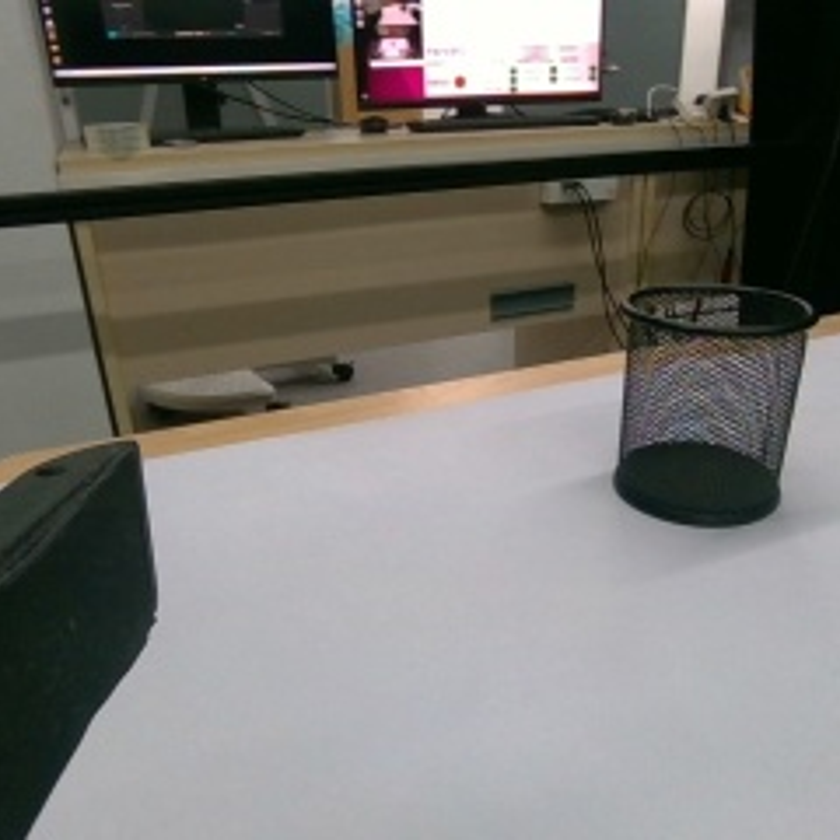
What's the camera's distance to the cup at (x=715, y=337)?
around 12.7 in
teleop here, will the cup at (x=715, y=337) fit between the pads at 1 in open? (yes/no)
no
